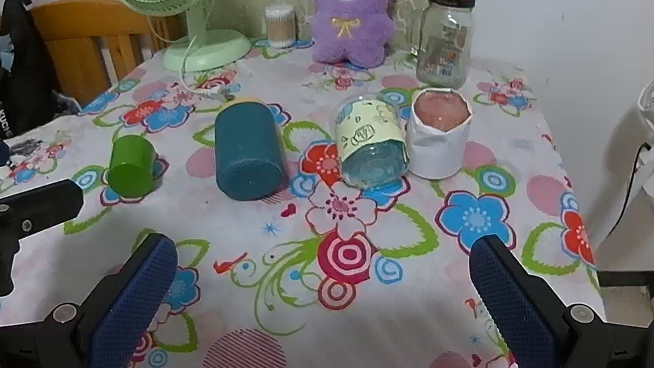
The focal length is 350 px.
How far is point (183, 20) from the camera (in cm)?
72.8
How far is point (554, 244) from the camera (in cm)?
26.9
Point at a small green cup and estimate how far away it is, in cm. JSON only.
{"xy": [132, 168], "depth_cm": 31.4}
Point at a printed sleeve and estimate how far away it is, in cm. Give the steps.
Location: (368, 135)
Edges: (363, 99), (378, 187)
Size in pixels = √((378 − 363)² + (187 − 99)²) = 89 px
Physical size ≈ 8.7 cm
Distance from the camera = focal length × physical size / size in pixels = 350 × 8.7 / 89 = 34.2 cm
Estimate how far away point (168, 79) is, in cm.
56.1
